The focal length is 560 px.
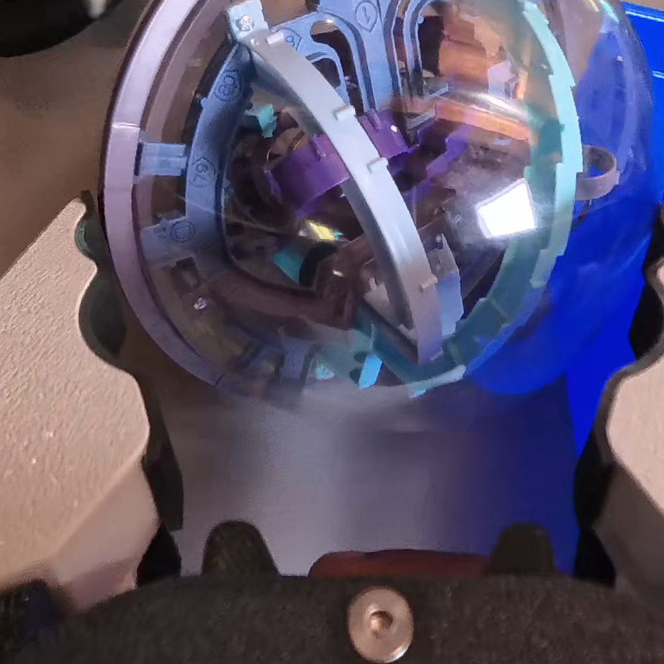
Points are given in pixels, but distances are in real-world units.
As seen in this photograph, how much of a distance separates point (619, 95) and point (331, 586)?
11.5 cm

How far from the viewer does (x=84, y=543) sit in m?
0.068

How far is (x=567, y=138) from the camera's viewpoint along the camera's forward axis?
109 mm

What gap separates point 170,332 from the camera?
13.7cm

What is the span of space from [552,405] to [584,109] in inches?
5.92

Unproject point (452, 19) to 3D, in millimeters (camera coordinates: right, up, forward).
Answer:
(26, 67, 108)

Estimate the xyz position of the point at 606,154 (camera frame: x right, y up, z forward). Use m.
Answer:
(0.062, 0.040, 0.114)

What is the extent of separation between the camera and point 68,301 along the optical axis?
97 millimetres

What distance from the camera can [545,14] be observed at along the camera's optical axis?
0.108 metres

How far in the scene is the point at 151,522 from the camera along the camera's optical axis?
3.06 inches

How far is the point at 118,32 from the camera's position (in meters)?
0.293

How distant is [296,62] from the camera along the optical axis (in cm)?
10.3

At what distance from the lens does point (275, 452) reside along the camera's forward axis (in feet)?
0.702

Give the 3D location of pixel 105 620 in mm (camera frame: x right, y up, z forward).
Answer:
(-19, -24, 57)
